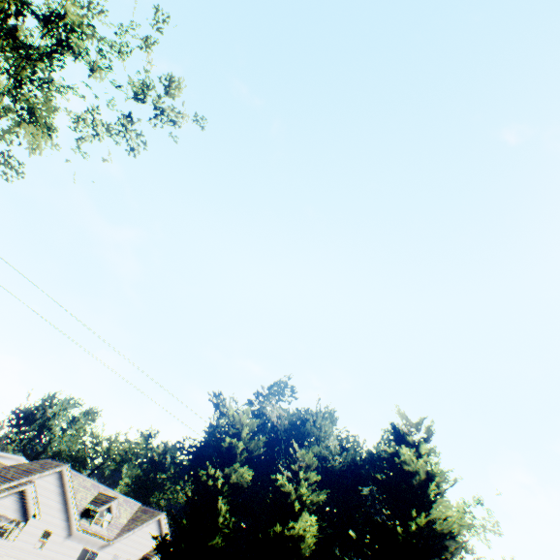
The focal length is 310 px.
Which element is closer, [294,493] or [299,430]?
[294,493]

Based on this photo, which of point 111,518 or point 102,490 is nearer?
point 111,518

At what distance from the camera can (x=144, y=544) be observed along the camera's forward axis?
37.8 metres

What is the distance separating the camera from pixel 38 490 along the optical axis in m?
30.8

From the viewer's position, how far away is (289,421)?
1826cm

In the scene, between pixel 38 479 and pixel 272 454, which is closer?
pixel 272 454

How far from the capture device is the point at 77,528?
32.6 meters

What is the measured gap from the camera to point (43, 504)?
3091 cm

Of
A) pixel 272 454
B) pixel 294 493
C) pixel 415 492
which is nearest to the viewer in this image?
pixel 415 492

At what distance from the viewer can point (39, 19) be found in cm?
1201

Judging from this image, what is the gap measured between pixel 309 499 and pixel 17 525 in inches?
1362

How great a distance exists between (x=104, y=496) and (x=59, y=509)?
5.99m

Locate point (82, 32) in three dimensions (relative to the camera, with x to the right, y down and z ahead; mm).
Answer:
(-7312, -9152, 11655)

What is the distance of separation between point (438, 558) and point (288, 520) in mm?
5142

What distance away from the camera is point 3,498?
2791 centimetres

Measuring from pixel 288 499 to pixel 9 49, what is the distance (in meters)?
21.4

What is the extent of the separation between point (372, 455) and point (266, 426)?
1008 cm

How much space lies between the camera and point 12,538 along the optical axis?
28.6 metres

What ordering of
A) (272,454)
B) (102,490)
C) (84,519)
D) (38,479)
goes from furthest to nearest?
(102,490)
(84,519)
(38,479)
(272,454)

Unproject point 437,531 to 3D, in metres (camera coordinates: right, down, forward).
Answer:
(4.42, 7.08, 8.59)

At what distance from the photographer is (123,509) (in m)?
39.8

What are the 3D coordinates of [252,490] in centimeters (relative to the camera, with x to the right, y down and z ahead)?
(-155, 1195, 1732)

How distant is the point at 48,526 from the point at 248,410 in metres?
31.6
